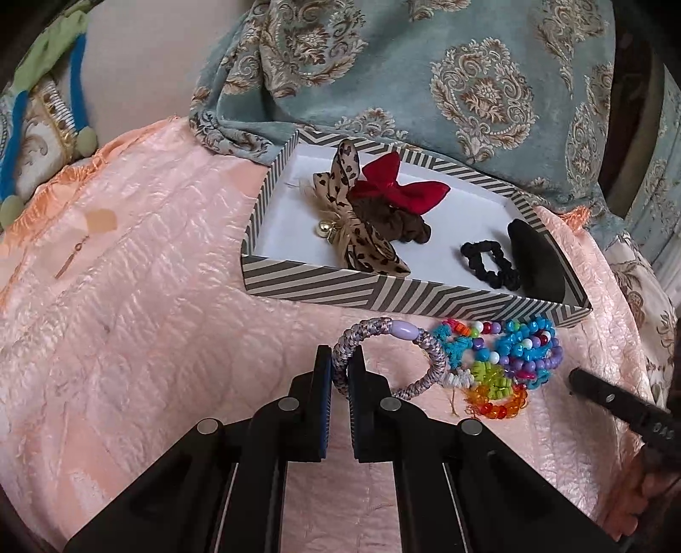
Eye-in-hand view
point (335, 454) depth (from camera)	4 inches
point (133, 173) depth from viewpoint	9 inches
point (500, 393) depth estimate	5 inches
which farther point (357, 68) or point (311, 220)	Point (357, 68)
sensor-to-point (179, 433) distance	4 inches
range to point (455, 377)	6 inches
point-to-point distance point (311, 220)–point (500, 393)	8 inches
